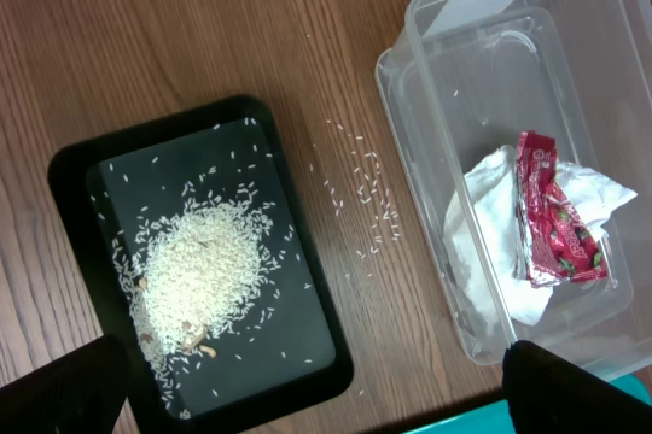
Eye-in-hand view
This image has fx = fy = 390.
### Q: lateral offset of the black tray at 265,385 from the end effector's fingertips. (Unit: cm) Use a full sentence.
The lateral move that lines the hand up with the black tray at 265,385 is 5.1 cm to the left.

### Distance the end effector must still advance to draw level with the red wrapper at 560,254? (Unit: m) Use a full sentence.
Looking down the gripper's axis, the fingertips are behind the red wrapper at 560,254 by 0.215 m.

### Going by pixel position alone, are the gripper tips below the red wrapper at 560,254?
Yes.

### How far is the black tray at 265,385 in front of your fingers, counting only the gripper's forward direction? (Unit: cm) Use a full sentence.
The along-axis distance from the fingertips to the black tray at 265,385 works out to 19.1 cm.

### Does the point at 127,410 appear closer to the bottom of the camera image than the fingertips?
Yes.

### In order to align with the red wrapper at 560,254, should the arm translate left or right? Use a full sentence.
To reach the red wrapper at 560,254, the hand has to go right.

